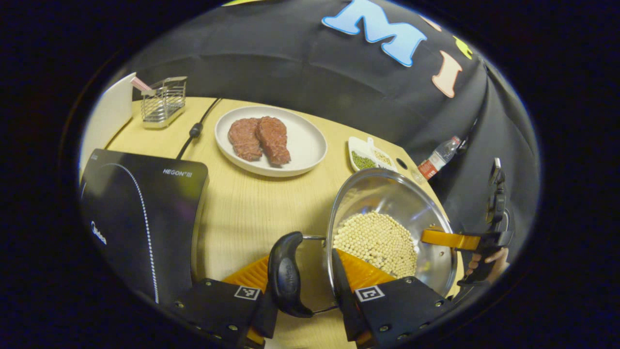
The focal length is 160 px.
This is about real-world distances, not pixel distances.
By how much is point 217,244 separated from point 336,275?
12.5 cm

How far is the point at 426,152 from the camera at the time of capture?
2.266 ft

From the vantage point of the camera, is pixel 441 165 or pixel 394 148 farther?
pixel 394 148

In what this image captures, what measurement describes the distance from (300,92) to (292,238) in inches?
17.18

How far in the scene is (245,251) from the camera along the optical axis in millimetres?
139

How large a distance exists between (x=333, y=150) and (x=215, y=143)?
252 mm

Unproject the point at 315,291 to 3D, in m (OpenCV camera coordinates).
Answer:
(0.007, 0.144, 0.127)

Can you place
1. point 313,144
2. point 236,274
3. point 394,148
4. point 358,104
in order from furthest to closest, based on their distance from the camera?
1. point 394,148
2. point 358,104
3. point 313,144
4. point 236,274

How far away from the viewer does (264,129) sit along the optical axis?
242 millimetres

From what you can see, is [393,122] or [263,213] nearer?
[263,213]

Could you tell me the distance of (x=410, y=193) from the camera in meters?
0.239

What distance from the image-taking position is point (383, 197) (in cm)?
24.2

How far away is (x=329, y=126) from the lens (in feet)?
1.468

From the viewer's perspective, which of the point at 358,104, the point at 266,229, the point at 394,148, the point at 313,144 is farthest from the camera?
the point at 394,148

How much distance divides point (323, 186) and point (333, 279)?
184 millimetres

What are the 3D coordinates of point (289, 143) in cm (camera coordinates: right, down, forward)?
(-3.7, -7.4, 29.0)

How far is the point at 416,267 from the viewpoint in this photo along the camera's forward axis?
0.596ft

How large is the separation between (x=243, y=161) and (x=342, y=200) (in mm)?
135

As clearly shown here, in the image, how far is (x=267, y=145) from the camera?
223 mm

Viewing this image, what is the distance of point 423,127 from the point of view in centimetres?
55.7

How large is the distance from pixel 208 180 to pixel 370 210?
0.239 m

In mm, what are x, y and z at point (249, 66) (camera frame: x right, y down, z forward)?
(-160, -334, 286)

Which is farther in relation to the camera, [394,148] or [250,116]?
[394,148]
